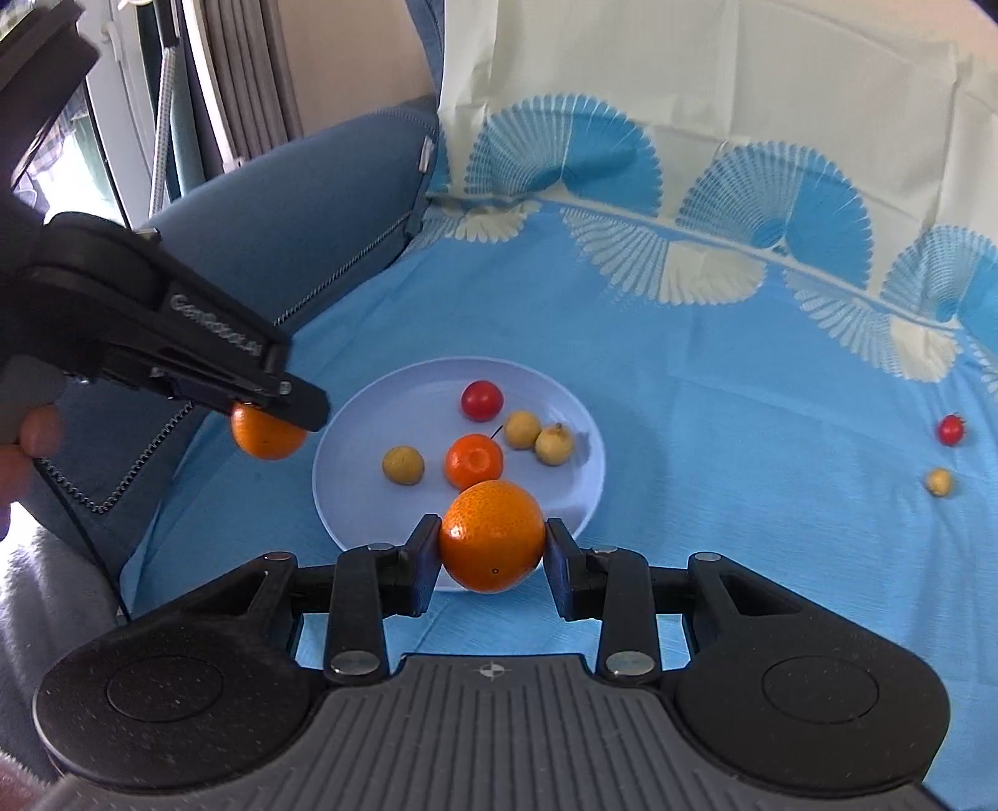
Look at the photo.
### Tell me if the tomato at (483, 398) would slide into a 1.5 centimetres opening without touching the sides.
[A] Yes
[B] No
B

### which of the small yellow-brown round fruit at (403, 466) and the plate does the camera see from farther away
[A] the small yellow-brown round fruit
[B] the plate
B

